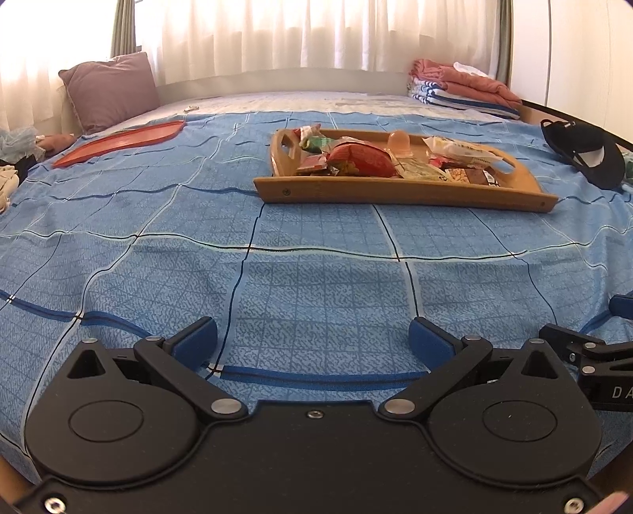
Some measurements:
Has the spot at pixel (358, 34) got more than 80 centimeters of space between it and the camera?

yes

What is the depth separation between the spot at pixel (444, 268) and the spot at pixel (309, 73), the farther of the two?

Depth difference is 126.0 centimeters.

depth from camera for the spot at pixel (194, 14)

117.6 centimeters, roughly.

